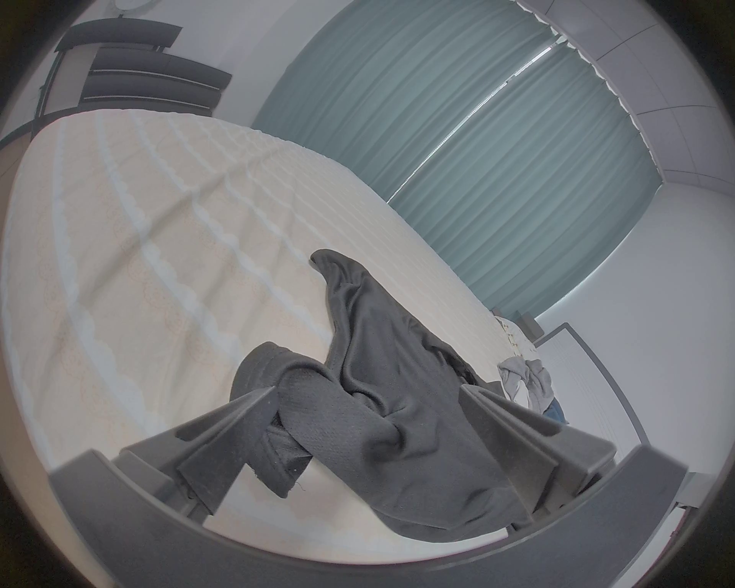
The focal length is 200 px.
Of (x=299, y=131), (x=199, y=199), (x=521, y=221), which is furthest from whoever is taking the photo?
(x=299, y=131)

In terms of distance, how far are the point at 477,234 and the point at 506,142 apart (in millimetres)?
764

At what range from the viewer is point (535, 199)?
1.148 metres

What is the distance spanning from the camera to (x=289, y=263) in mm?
225

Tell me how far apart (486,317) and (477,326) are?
1.373ft

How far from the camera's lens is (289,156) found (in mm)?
512

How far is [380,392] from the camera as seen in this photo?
0.175 meters

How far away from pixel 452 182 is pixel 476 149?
0.323 metres

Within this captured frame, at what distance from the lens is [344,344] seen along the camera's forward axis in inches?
7.51

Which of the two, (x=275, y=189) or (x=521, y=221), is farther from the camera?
(x=521, y=221)

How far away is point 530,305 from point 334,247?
199.8 centimetres

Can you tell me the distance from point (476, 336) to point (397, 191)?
4.186ft

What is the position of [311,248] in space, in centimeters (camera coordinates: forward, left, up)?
(27.6, 7.8, 6.4)

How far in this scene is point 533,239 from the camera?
127.6 cm

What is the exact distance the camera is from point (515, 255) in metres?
1.379

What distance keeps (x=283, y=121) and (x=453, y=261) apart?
6.571 feet

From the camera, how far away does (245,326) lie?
14.3 centimetres

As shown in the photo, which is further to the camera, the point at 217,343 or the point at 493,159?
the point at 493,159

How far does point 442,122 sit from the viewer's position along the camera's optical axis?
3.694 feet

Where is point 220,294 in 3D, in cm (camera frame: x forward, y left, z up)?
(14.2, 12.0, -0.1)

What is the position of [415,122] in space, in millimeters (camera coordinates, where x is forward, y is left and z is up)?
(1178, -369, 1284)

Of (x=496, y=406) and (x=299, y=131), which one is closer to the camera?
(x=496, y=406)

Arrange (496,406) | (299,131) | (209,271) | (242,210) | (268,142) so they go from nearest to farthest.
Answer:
(496,406)
(209,271)
(242,210)
(268,142)
(299,131)
